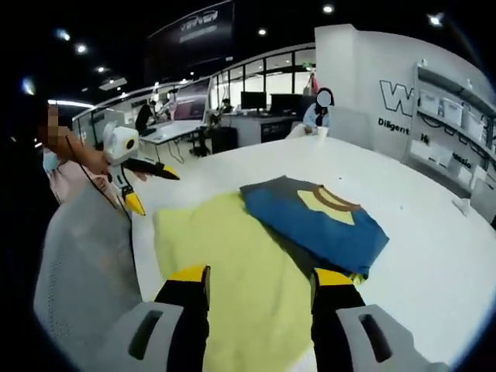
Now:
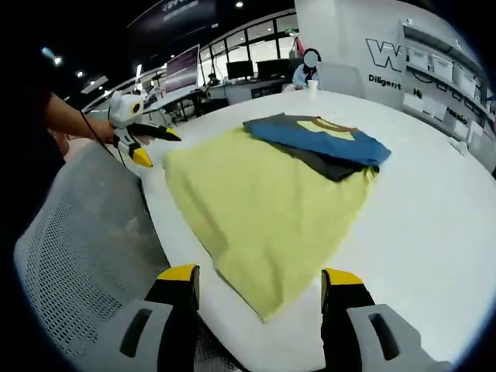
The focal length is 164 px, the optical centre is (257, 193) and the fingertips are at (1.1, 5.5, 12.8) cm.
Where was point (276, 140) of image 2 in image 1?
[269, 222]
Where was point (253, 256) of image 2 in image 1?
[221, 355]
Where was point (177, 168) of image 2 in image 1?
[165, 234]
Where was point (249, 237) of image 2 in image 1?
[222, 338]
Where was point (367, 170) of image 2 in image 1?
[355, 277]
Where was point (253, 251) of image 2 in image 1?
[222, 350]
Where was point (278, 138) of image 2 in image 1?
[272, 218]
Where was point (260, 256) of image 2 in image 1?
[227, 357]
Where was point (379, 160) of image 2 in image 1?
[371, 263]
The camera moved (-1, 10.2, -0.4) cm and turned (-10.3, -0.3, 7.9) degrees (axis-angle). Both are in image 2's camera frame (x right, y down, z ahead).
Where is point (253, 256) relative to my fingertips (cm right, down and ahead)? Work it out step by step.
Same point in image 1: (221, 355)
Lens distortion: too large to triangulate
Depth by eye ≈ 14.6 cm
Right of the camera ≈ -0.4 cm
Down from the camera ≈ 5.8 cm
From the fingertips = (right, down, depth) - fingertips = (-0.4, 5.8, 14.6) - (1.1, 5.5, 12.8) = (-1.5, 0.3, 1.8) cm
Is that point where the fingertips would close? no
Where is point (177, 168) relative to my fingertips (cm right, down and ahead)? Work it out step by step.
Same point in image 1: (165, 234)
Lens distortion: too large to triangulate
Depth by eye ≈ 29.2 cm
Right of the camera ≈ -15.7 cm
Down from the camera ≈ -5.0 cm
From the fingertips = (right, down, depth) - fingertips = (-15.7, -5.0, 29.2) - (1.1, 5.5, 12.8) = (-16.8, -10.5, 16.4) cm
Is that point where the fingertips would close? no
